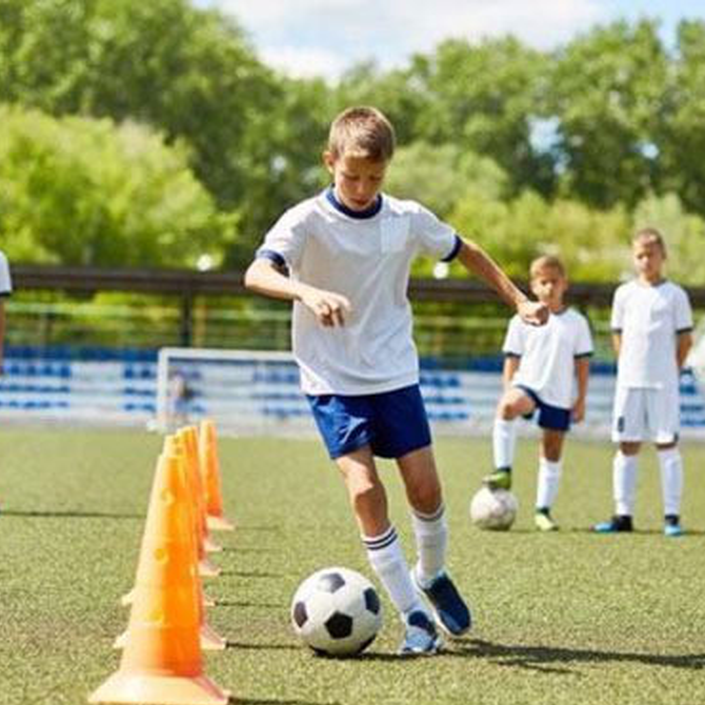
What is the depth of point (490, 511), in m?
12.180
